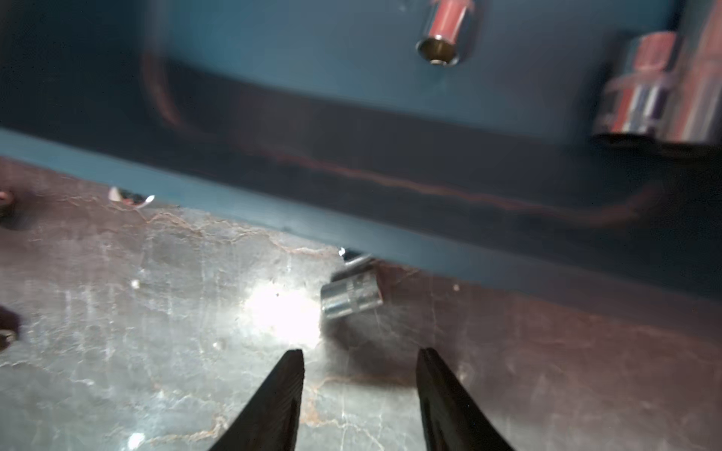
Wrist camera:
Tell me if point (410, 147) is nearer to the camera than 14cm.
Yes.
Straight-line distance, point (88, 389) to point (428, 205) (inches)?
7.8in.
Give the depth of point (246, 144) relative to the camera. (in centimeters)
11.2cm.
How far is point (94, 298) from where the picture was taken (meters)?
0.133m.
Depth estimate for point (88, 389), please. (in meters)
0.137m.
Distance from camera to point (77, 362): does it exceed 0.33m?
No.
